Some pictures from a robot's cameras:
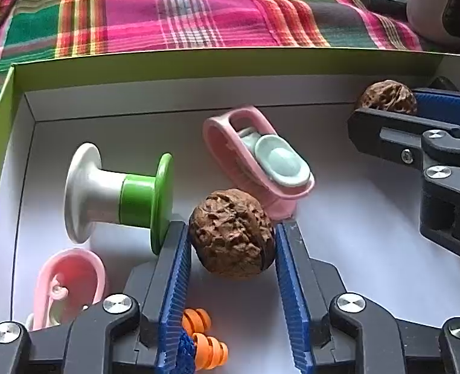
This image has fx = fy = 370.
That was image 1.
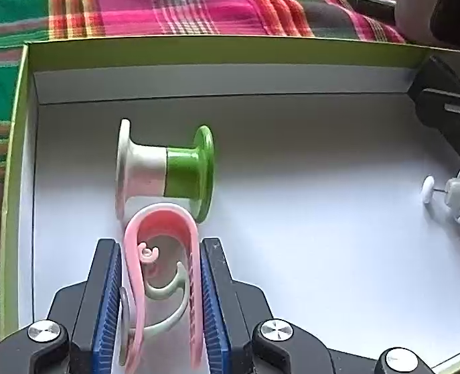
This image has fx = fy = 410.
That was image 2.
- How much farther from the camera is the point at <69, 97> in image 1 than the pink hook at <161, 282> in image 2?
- 0.024 m.
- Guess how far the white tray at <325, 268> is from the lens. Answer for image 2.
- 0.154 m.
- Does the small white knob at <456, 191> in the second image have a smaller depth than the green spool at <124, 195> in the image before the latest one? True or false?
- False.
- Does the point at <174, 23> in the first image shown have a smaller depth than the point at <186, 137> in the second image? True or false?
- False.
